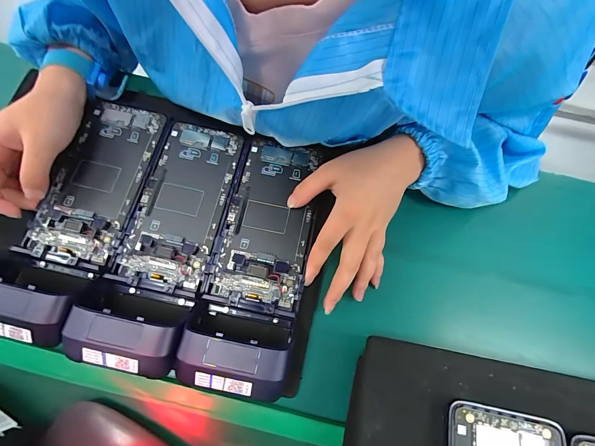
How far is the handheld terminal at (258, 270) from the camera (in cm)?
27.9
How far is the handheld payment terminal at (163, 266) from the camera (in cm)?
26.5
